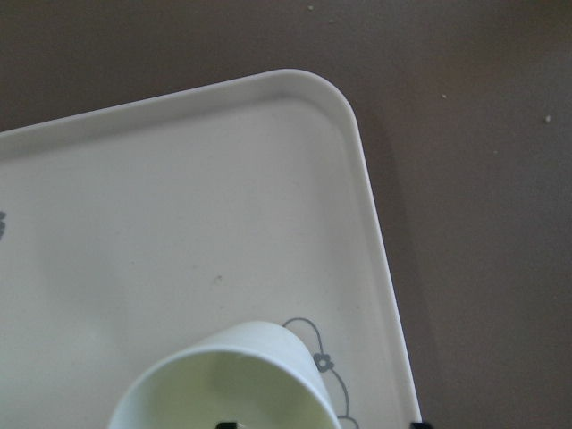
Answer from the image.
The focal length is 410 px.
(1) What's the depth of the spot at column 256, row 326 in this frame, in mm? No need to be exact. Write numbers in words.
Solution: Two hundred seven millimetres.
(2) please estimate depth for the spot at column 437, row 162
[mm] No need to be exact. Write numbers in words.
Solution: Two hundred nine millimetres.
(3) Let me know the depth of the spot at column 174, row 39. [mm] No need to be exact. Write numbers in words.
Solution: Two hundred twenty millimetres.
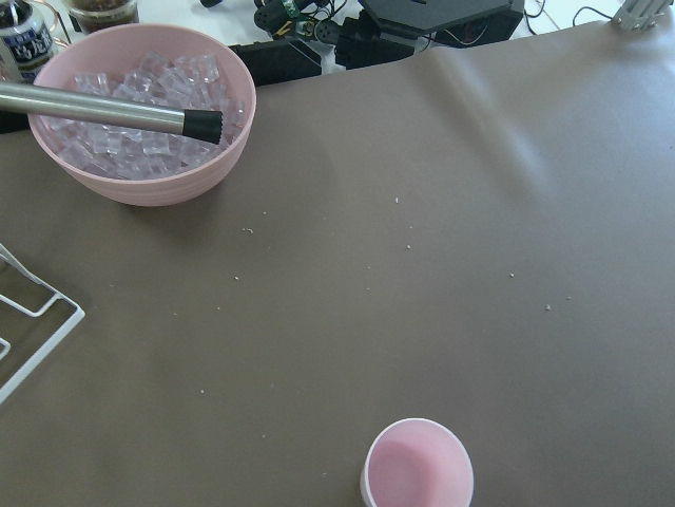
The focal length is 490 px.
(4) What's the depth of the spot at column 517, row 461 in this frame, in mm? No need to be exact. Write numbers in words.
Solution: Four hundred thirty-two millimetres.
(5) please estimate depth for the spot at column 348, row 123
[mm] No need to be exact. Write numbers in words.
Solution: Five hundred eighty-nine millimetres.
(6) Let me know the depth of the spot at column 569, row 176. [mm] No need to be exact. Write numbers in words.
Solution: Five hundred ninety-five millimetres.
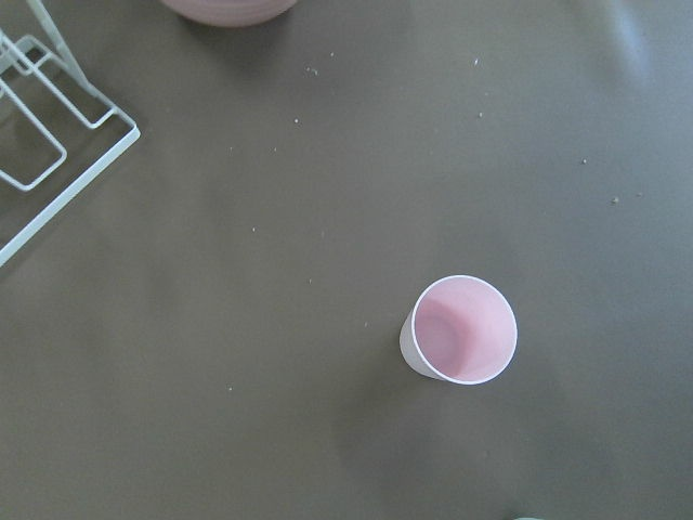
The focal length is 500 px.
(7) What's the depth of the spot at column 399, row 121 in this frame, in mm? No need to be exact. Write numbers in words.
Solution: Four hundred eighty-two millimetres.
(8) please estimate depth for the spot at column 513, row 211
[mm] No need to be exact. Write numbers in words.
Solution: Four hundred seventy-five millimetres.
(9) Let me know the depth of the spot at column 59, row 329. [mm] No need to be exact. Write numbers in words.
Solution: Three hundred ninety-four millimetres.
